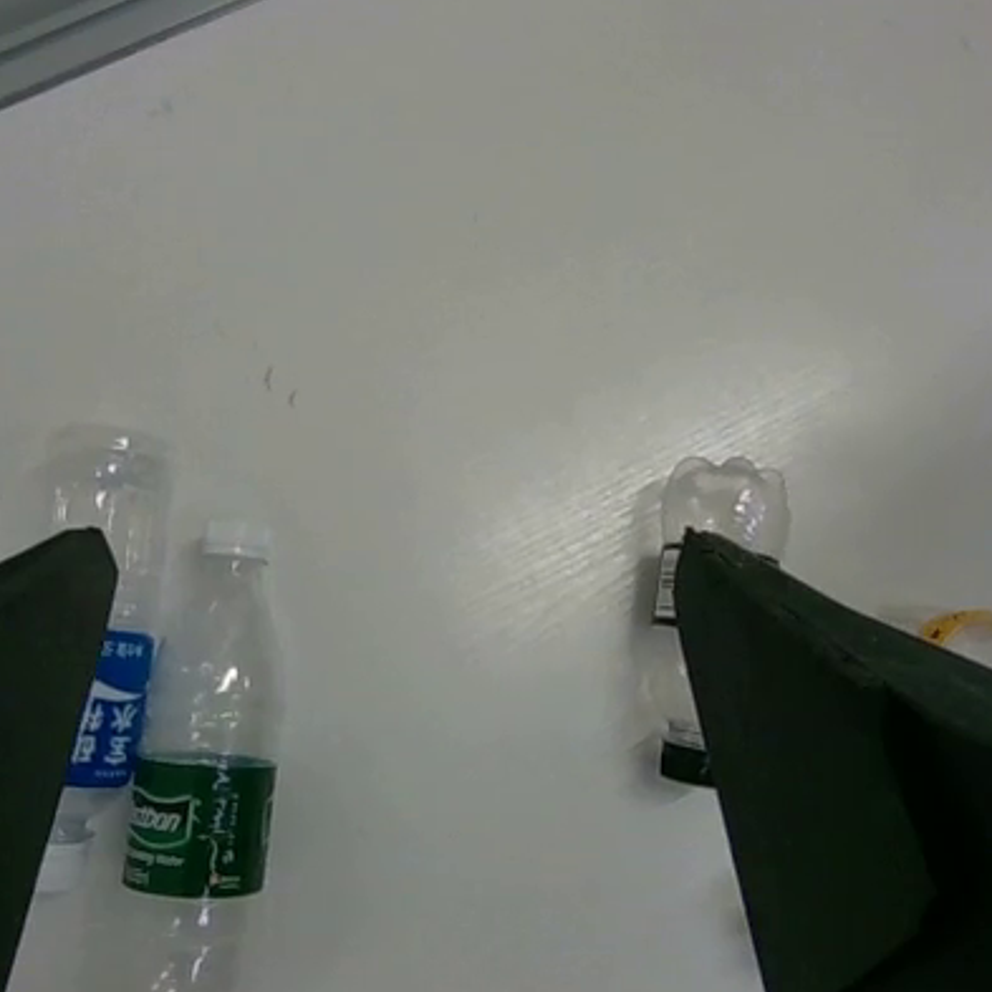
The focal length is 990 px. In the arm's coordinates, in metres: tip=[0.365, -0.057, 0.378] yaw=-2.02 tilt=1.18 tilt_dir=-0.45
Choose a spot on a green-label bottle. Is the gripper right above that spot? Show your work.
Green-label bottle: pixel (200, 796)
Where the gripper would land: (407, 687)
Error right in the picture ~ -0.090 m
Error up in the picture ~ -0.049 m
Picture right, in the arm's axes = (cos(yaw), sin(yaw)) = (cos(-2.02), sin(-2.02)) = (-0.434, -0.901)
Picture up, in the arm's axes = (-sin(yaw), cos(yaw)) = (0.901, -0.434)
Move = error right * picture right + error up * picture up = -0.090 * (-0.434, -0.901) + (-0.049) * (0.901, -0.434) = (-0.005, 0.102) m
New position = tip + move = (0.365, -0.057) + (-0.005, 0.102) = (0.360, 0.045) m
Length of the move = sqrt((-0.005)**2 + 0.102**2) = 0.102 m
Lined up (within 0.02 m)? 0.102 >= 0.02, so no
